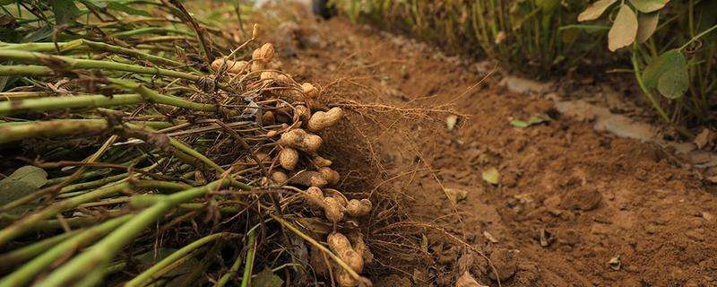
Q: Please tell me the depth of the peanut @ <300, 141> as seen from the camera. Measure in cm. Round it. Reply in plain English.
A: The depth is 49cm.
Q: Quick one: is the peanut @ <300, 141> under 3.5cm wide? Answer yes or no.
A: Yes.
